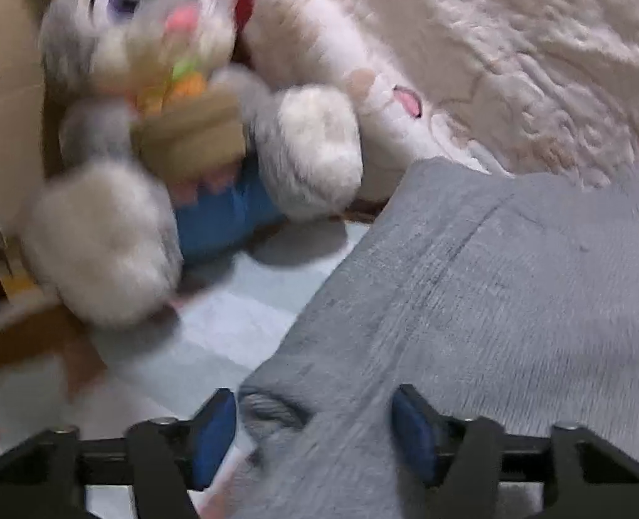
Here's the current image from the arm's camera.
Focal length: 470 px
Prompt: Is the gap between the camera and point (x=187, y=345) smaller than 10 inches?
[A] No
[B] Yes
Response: A

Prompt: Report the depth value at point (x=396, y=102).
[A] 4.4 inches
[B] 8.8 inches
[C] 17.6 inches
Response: C

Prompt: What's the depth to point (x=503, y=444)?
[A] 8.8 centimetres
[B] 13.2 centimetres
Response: A

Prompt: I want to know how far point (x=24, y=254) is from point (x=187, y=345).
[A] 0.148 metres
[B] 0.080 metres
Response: A

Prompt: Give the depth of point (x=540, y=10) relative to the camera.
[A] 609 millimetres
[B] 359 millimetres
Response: B

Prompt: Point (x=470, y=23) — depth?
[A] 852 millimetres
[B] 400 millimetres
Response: B

